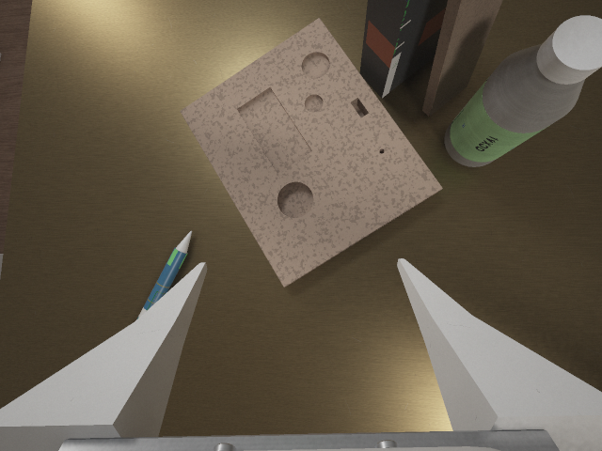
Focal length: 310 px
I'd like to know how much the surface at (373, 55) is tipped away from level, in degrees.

90 deg

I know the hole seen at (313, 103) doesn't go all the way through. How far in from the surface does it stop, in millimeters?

5mm

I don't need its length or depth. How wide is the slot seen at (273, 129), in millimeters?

39mm

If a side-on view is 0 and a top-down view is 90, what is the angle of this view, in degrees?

81 deg

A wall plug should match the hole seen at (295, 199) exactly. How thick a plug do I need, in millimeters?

34mm

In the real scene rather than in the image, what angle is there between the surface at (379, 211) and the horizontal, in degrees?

0 deg

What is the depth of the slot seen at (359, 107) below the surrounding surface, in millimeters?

15mm

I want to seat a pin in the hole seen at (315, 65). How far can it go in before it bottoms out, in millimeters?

5mm

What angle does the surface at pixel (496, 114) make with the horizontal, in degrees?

90 deg

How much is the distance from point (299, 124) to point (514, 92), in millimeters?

168mm

